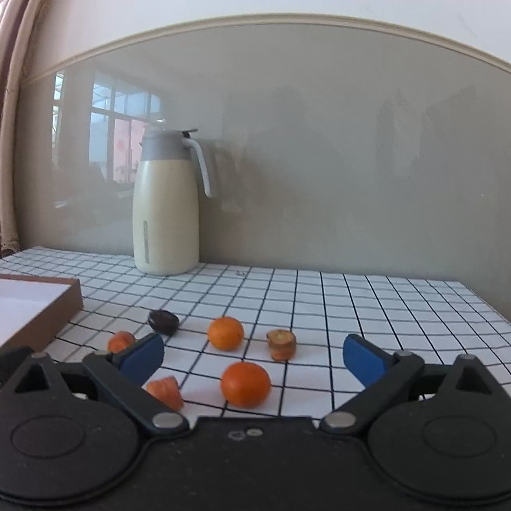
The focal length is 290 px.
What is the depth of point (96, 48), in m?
0.533
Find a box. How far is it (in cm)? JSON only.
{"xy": [14, 311], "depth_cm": 33.6}
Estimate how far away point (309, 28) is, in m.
0.460
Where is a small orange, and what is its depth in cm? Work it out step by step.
Pixel: (245, 384)
Endpoints: (220, 384), (271, 384)
Apparent size = 271 - 220 = 51 px
Actual size ≈ 4.2 cm
Depth = focal length * actual size / apparent size = 290 * 4.2 / 51 = 23.9 cm
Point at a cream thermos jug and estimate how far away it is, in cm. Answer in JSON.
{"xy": [164, 217], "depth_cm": 50.1}
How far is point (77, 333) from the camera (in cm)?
32.0
